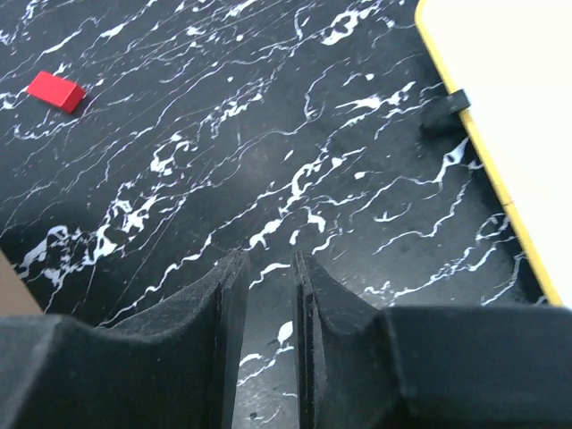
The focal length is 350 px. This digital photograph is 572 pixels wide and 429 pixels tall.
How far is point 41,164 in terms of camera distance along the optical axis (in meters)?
0.342

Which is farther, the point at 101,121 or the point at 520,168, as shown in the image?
the point at 101,121

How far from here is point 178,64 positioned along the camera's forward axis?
0.345 m

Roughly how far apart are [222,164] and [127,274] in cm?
11.8

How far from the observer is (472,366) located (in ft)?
0.112

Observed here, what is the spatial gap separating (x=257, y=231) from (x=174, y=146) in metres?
0.116

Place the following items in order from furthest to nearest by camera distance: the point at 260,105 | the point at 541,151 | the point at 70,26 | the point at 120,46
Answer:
the point at 70,26
the point at 120,46
the point at 260,105
the point at 541,151

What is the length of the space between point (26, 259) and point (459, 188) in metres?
0.363

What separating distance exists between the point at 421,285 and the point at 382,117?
133 millimetres

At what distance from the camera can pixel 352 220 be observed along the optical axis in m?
0.256

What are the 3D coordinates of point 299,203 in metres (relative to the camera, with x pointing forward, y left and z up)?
(0.269, -0.010, 0.011)

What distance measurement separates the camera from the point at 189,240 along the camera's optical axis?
10.99 inches

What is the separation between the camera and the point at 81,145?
33.8cm

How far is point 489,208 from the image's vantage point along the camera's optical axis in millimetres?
237

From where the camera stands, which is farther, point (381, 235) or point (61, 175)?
point (61, 175)

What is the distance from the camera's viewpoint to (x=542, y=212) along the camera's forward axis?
198 mm

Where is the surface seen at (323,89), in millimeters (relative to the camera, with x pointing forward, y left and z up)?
(298, -31, 109)

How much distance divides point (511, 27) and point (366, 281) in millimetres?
187

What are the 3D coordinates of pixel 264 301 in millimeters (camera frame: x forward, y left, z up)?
(251, 16, -60)

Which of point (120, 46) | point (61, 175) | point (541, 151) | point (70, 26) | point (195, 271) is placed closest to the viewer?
point (541, 151)

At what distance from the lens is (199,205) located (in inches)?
11.33

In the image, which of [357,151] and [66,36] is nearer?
[357,151]

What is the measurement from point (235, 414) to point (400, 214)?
0.576ft
